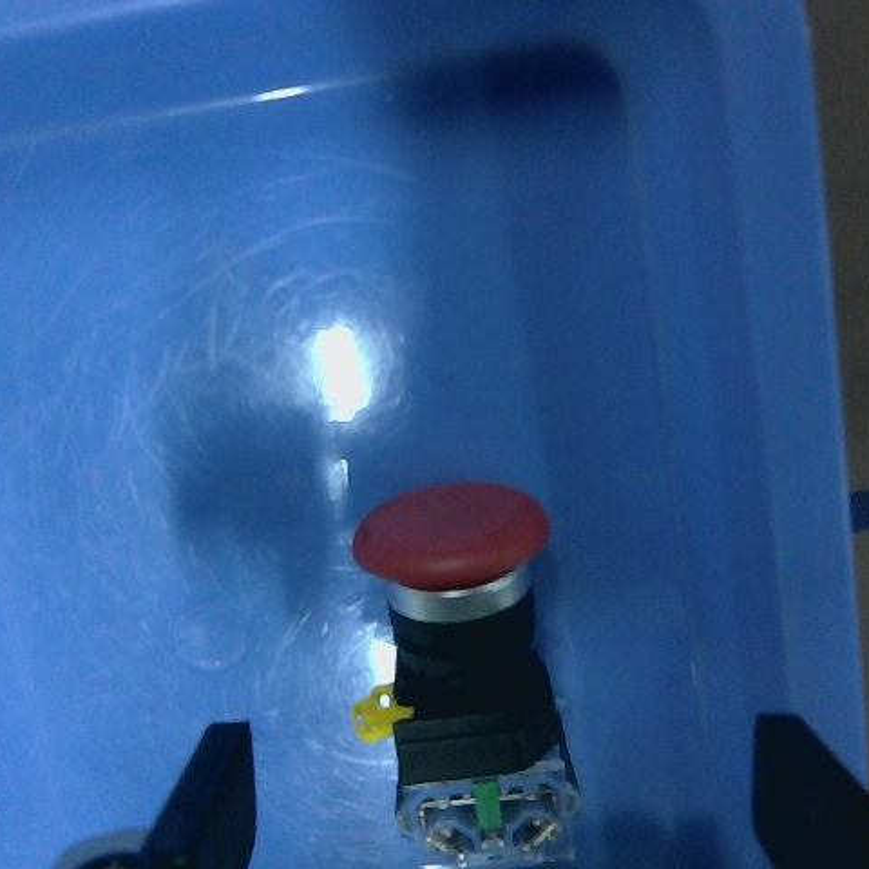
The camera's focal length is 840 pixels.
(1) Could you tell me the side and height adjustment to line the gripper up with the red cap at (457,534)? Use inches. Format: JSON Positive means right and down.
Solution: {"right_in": -0.3, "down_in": -1.5}
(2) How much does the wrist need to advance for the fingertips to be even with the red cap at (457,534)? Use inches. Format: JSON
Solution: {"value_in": 0.3}
